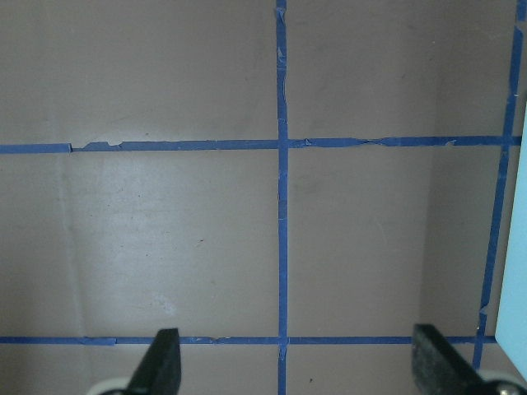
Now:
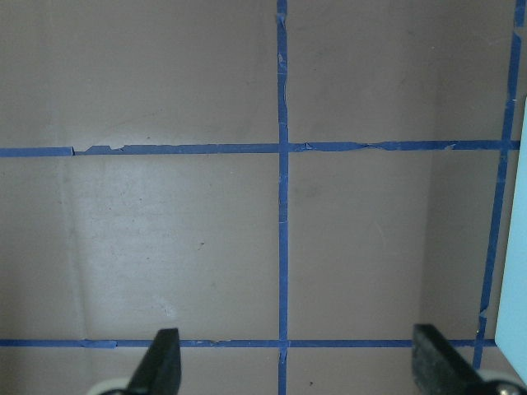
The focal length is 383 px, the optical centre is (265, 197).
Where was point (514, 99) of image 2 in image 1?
[515, 95]
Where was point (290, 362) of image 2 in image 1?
[289, 359]
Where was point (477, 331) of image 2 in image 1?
[477, 327]
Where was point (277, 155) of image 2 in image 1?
[276, 151]
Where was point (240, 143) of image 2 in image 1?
[239, 139]
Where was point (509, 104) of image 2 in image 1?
[510, 99]
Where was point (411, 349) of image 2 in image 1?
[411, 347]
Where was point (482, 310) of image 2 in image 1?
[482, 307]
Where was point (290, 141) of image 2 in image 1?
[289, 138]
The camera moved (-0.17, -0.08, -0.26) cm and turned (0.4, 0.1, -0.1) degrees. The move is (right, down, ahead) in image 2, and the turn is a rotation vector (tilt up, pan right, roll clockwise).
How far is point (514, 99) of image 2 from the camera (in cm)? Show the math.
In image 1: (515, 95)
Lens distortion: small
Without the rotation = (515, 95) rotated by (-0.4, -0.1, 0.1) degrees = (514, 98)
Shift in y = 98 − 99 = -1 px, too small to triangulate
Estimated depth ≈ 39.8 cm
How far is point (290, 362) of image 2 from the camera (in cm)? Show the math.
In image 1: (289, 359)
Lens distortion: small
Without the rotation = (289, 359) rotated by (-0.4, -0.1, 0.1) degrees = (288, 362)
Shift in x = 288 − 290 = -2 px, too small to triangulate
Estimated depth ≈ 47.5 cm
